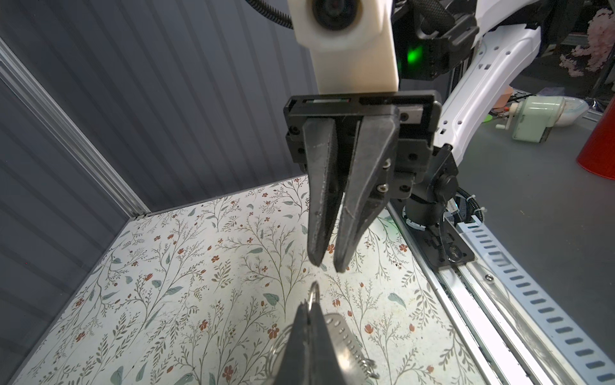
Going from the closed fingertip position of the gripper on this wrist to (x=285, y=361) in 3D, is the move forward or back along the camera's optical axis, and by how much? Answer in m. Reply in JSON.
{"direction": "back", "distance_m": 0.030}

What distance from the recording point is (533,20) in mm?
287

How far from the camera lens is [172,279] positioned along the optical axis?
1.471 ft

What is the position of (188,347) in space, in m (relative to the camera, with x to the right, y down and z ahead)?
(-0.189, 0.228, 0.341)

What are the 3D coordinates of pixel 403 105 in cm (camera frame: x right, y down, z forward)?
(6.0, -5.1, 13.5)

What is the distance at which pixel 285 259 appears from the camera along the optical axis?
16.63 inches

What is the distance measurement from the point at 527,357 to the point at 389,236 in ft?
0.700

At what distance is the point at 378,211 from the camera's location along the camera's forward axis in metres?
0.148

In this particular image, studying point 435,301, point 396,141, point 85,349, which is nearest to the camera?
point 396,141

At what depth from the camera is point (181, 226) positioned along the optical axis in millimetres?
573

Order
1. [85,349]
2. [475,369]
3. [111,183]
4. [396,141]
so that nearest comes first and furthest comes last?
[396,141], [475,369], [85,349], [111,183]

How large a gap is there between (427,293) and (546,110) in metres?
0.475

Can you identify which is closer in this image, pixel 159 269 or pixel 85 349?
pixel 85 349

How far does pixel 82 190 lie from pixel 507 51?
0.930m

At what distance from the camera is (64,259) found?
503mm

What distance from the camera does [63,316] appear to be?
0.440 m

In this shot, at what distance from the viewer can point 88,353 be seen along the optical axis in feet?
1.214

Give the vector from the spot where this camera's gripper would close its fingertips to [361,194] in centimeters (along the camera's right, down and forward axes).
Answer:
(2.9, -5.0, 1.9)

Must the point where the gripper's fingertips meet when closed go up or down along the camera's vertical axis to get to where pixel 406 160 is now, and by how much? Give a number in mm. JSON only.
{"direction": "up", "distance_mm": 71}

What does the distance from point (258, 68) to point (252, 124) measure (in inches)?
5.21

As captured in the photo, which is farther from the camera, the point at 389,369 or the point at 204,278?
the point at 204,278

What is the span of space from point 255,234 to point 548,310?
0.483 m

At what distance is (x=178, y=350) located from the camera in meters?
0.341

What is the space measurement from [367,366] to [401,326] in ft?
0.227

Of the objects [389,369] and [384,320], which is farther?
[384,320]

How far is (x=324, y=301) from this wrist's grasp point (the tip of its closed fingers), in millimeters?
279

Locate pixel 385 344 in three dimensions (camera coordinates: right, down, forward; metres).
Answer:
(0.104, 0.189, 0.289)
